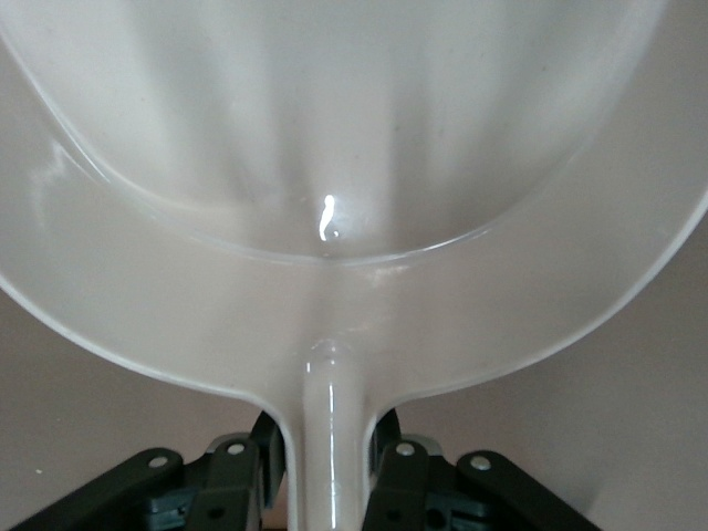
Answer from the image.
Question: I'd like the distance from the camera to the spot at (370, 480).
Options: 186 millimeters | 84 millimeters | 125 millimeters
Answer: 125 millimeters

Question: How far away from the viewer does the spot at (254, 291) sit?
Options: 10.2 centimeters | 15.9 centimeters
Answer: 15.9 centimeters

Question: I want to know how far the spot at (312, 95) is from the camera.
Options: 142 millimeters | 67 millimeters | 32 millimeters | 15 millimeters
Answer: 142 millimeters

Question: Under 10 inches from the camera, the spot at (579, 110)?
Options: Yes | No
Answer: Yes

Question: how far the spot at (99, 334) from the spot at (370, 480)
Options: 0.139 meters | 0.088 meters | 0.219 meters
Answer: 0.088 meters

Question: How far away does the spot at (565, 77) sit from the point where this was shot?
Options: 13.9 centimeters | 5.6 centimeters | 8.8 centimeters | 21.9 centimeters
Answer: 13.9 centimeters

